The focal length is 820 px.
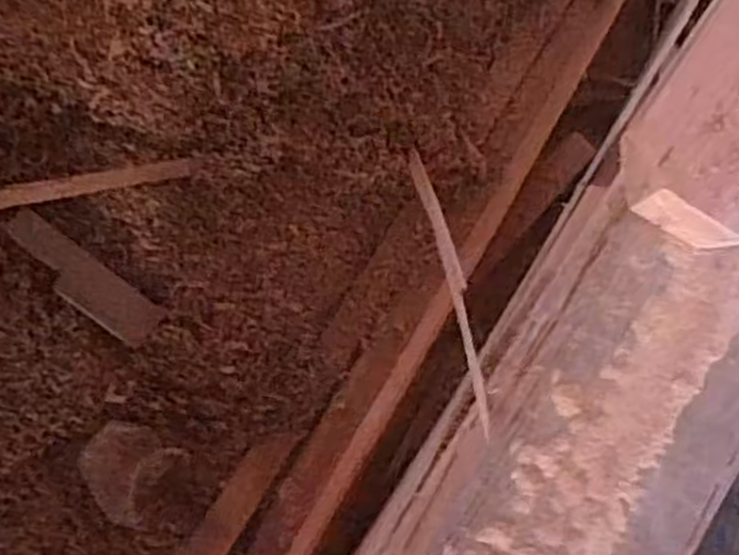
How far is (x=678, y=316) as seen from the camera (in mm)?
464

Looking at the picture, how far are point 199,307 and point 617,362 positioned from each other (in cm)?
42.4

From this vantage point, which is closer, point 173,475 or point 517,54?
point 173,475

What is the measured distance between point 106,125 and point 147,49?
0.254 feet

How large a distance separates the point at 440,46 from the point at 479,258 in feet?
0.72

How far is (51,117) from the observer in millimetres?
710

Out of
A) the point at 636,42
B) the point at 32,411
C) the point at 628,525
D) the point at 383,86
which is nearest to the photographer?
the point at 628,525

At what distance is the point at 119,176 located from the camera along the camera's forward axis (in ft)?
2.39

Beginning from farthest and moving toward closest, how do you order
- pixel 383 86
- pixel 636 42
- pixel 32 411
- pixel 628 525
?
pixel 636 42 → pixel 383 86 → pixel 32 411 → pixel 628 525

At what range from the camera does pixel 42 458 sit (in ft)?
2.32

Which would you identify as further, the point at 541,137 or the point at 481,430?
the point at 541,137

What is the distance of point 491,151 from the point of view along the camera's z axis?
2.812 ft

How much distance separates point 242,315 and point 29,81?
0.28m

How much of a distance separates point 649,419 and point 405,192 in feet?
1.34

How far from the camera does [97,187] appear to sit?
2.351 ft

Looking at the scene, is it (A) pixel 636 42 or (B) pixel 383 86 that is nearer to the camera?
(B) pixel 383 86

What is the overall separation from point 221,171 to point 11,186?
18.4 cm

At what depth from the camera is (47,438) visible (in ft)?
2.33

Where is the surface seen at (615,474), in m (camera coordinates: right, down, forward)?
(0.132, 0.106, 0.447)

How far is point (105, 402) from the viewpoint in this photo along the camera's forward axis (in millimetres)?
729

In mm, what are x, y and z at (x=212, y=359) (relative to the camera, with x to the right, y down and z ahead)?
(-147, 76, 760)

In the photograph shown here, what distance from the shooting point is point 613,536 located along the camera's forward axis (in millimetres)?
442

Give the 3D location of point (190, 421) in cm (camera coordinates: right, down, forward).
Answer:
(-16.6, 13.3, 75.4)
